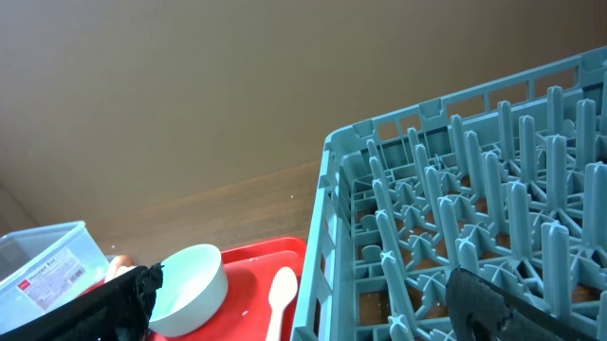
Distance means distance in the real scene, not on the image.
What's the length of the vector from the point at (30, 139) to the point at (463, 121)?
~36.5 in
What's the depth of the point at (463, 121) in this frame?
~16.3 in
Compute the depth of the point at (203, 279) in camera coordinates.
~16.4 in
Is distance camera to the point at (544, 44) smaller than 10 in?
Nope
